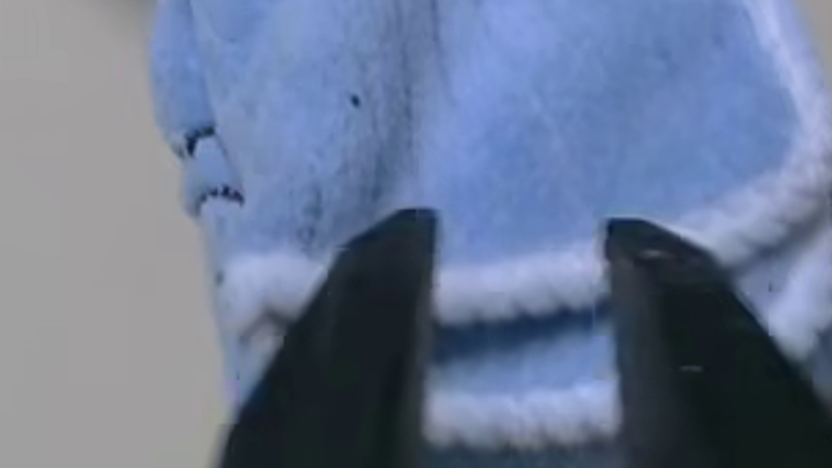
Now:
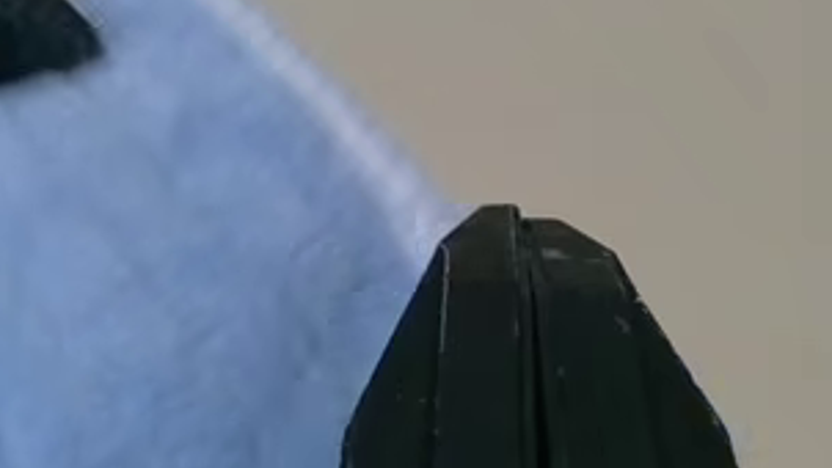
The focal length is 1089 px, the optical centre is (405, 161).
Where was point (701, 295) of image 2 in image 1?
out of view
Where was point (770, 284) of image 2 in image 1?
out of view
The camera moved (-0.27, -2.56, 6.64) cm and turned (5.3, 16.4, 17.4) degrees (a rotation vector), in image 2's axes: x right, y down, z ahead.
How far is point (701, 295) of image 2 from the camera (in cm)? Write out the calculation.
In image 1: out of view, so can't triangulate
Estimated depth ≈ 18.8 cm
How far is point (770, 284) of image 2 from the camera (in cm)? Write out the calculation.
In image 1: out of view, so can't triangulate
Estimated depth ≈ 19.0 cm
